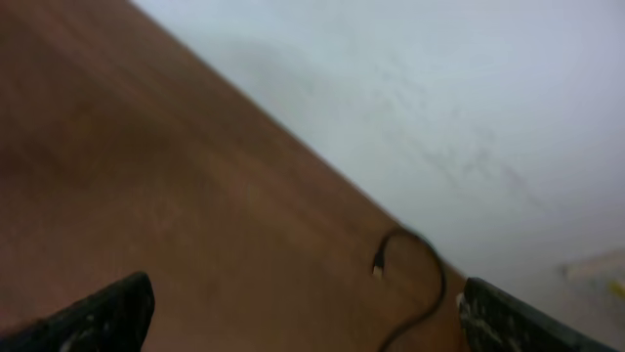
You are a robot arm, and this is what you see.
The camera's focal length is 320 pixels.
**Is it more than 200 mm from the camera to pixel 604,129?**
Yep.

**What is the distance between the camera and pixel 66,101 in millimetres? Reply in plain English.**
Pixel 66,101 is at a depth of 402 mm.

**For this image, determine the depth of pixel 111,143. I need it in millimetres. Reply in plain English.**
The distance from the camera to pixel 111,143 is 399 mm.

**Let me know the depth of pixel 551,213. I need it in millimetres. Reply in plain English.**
Measured from the camera, pixel 551,213 is 382 mm away.

